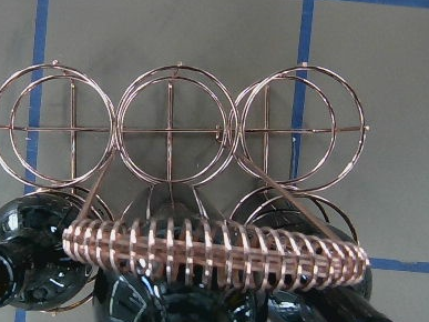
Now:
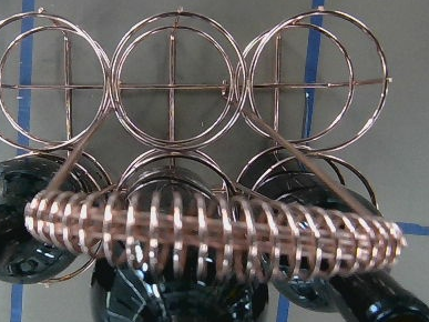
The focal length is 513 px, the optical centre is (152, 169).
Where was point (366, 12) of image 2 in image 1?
[346, 66]
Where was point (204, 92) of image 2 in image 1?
[199, 136]
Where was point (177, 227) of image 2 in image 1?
[189, 246]
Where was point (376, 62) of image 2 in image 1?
[355, 112]
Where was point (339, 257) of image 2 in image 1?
[316, 273]
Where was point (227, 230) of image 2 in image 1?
[228, 249]
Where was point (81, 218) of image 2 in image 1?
[111, 240]
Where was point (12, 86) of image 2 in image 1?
[22, 128]
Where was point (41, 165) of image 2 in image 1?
[52, 201]
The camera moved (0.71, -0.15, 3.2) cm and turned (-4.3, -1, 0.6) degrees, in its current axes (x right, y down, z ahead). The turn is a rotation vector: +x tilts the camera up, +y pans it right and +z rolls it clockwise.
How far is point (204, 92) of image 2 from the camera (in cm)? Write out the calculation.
Match in image 1: (199, 136)
Lens distortion: small
With the camera's turn undone = (199, 136) rotated by (4.3, 1, -0.6) degrees = (208, 96)
Parallax in x = 208 − 204 = 4 px, too small to triangulate
Depth by eye ≈ 43.1 cm
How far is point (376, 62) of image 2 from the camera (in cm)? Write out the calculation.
Match in image 1: (355, 112)
Lens distortion: small
With the camera's turn undone = (355, 112) rotated by (4.3, 1, -0.6) degrees = (367, 70)
Parallax in x = 367 − 376 = -9 px, too small to triangulate
Depth by eye ≈ 42.4 cm
